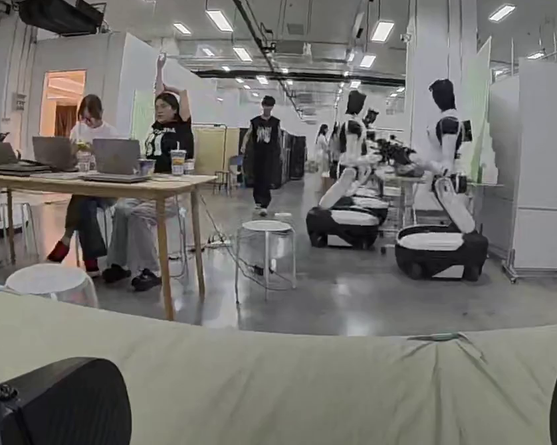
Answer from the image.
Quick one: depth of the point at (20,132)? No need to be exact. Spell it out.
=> Six hundred forty-five centimetres.
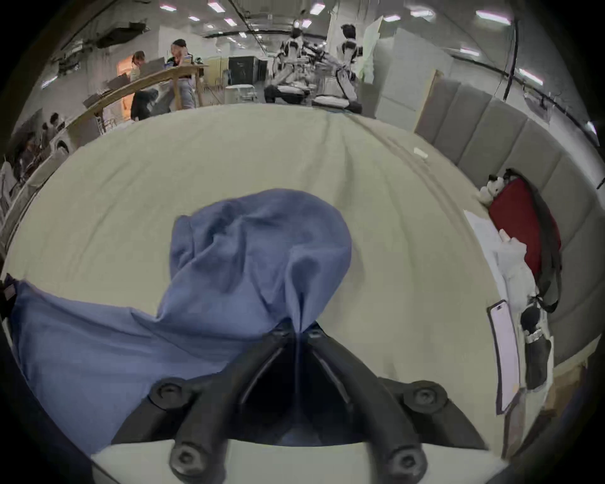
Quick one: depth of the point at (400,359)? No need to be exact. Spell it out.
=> Ten centimetres.
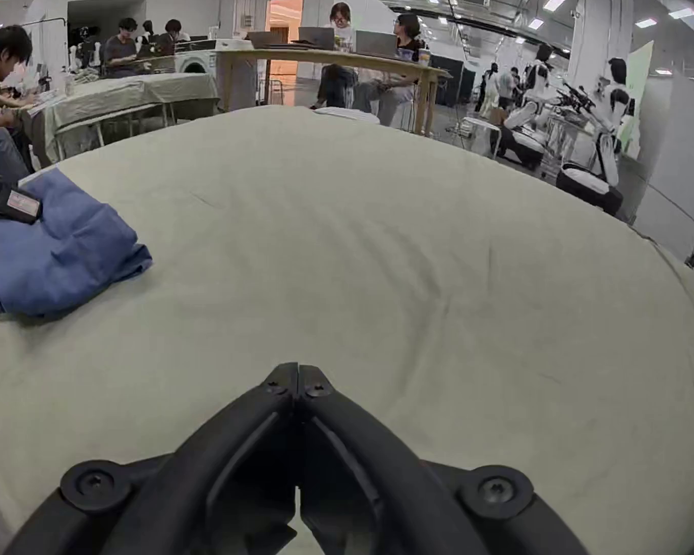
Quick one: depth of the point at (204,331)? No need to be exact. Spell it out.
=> Twenty-one centimetres.
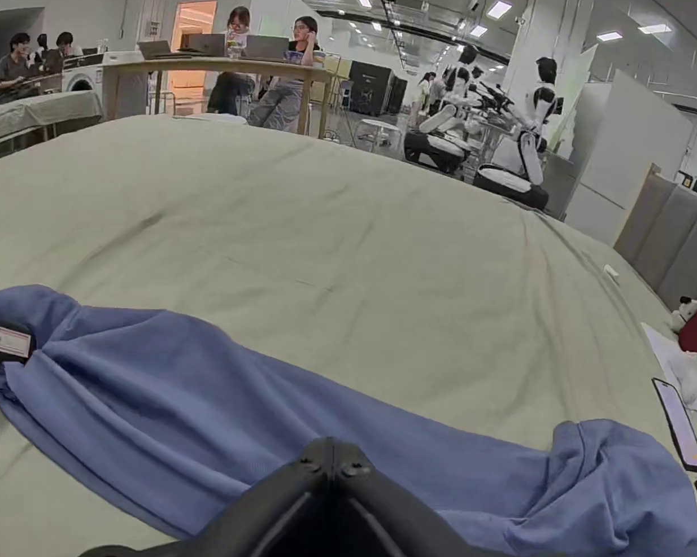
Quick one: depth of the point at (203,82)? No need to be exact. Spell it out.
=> Six hundred ten centimetres.
